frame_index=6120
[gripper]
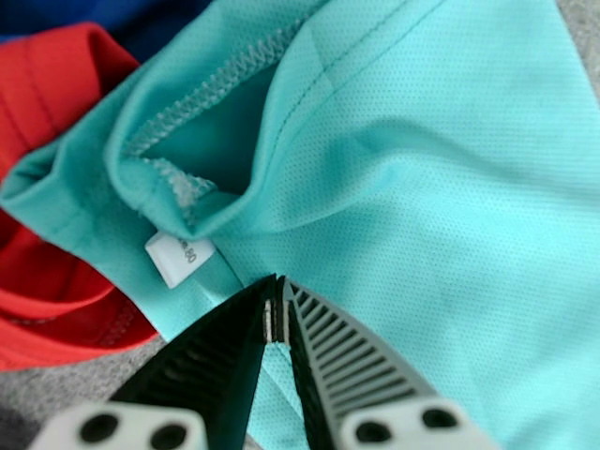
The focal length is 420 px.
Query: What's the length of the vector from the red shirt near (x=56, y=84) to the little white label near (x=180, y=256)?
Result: About 4.6 centimetres.
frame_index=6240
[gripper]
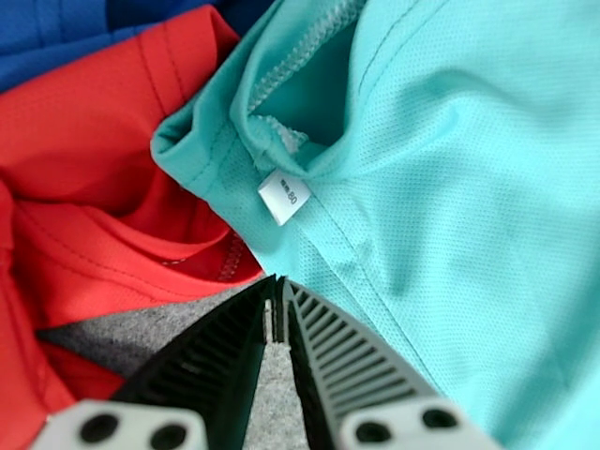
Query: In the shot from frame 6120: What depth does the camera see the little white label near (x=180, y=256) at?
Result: About 10.6 centimetres.
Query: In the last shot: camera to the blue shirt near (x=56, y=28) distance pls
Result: About 10.3 centimetres.
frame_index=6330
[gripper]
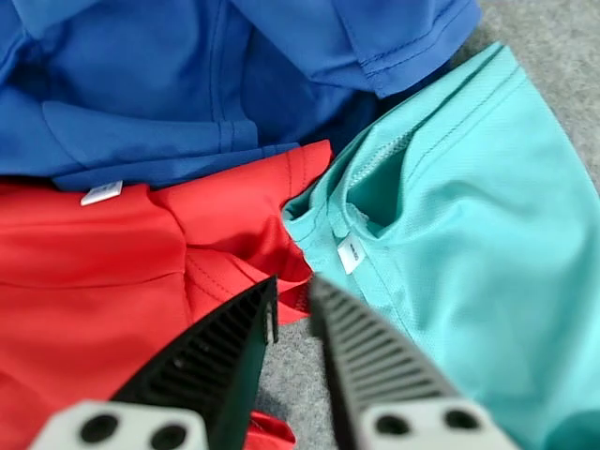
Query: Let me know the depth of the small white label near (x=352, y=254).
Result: About 18.6 centimetres.
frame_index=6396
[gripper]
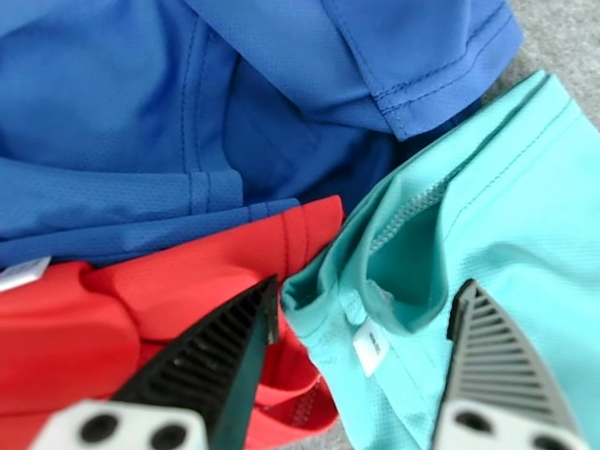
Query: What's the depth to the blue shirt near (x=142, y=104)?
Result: About 13.6 centimetres.
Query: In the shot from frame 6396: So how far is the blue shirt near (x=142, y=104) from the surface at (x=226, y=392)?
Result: About 9.5 centimetres.
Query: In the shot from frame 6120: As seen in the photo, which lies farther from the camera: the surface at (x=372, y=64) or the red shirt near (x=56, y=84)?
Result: The surface at (x=372, y=64).
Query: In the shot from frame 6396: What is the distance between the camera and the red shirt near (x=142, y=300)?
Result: About 11.9 centimetres.
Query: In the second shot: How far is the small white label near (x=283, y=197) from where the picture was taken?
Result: About 12.2 centimetres.
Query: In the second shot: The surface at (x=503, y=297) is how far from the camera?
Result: About 14.9 centimetres.
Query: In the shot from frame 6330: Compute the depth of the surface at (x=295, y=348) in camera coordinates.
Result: About 21.0 centimetres.
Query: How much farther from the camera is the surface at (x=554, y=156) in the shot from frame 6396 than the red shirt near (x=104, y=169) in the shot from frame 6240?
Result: 3.6 centimetres.
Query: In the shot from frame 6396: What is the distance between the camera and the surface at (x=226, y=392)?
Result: About 8.6 centimetres.
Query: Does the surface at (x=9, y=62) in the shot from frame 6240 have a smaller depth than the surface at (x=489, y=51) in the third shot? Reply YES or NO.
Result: YES.
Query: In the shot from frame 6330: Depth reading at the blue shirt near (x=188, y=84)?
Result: About 18.1 centimetres.
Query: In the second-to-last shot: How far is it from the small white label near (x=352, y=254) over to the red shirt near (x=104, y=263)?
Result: About 10.0 centimetres.
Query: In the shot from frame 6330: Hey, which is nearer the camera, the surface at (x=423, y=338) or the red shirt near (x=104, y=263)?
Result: The red shirt near (x=104, y=263).
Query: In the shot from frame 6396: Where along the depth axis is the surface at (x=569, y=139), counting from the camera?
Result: About 15.5 centimetres.
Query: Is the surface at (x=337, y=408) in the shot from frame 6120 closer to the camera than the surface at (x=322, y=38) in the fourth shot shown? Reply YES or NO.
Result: YES.
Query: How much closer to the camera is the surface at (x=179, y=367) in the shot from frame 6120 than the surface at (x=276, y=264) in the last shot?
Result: 3.0 centimetres.
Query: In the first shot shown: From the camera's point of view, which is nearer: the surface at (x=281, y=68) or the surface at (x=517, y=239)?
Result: The surface at (x=281, y=68).
